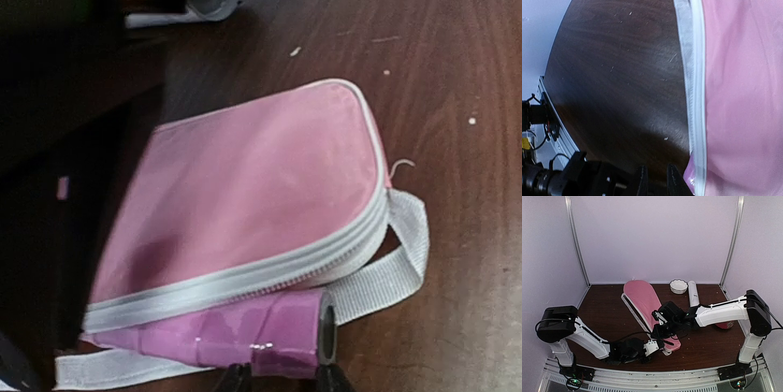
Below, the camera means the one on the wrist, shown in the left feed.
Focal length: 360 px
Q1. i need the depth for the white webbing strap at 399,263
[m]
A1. 0.125

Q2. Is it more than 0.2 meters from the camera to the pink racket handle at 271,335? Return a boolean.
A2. false

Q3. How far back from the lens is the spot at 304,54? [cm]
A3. 21.2

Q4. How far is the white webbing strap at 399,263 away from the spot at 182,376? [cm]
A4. 9.8

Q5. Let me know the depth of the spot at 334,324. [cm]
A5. 11.4

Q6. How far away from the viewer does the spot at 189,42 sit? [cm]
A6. 27.7

